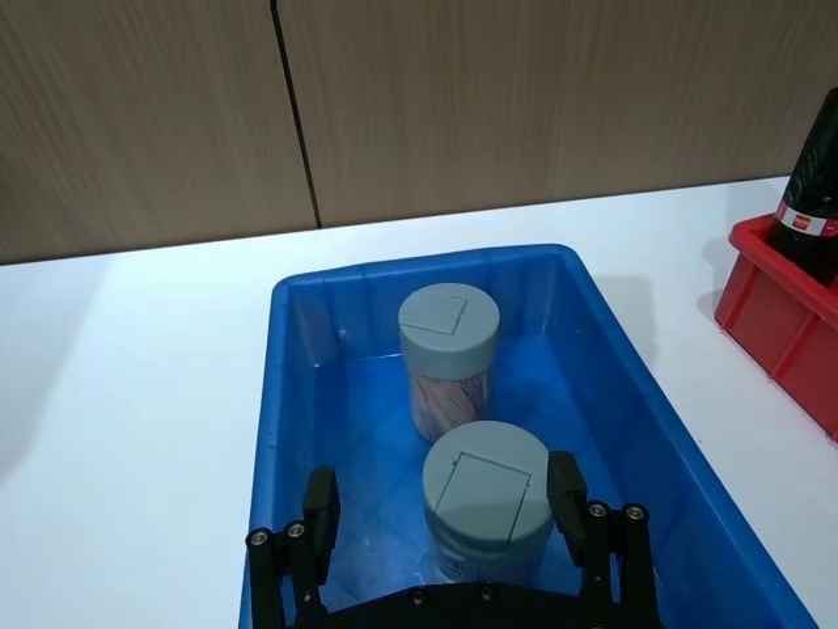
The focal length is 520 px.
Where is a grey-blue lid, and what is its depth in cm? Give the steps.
Pixel: (449, 321)
Opposite edges: (400, 331), (496, 331)
Size in the image = 496 - 400 = 96 px
Physical size ~ 4.3 cm
Depth = focal length * physical size / size in the image = 520 * 4.3 / 96 = 23.3 cm
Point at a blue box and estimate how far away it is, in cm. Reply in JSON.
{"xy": [574, 383], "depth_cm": 30.0}
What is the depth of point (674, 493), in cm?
20.4
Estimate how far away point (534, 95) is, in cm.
41.6
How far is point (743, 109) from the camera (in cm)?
45.4
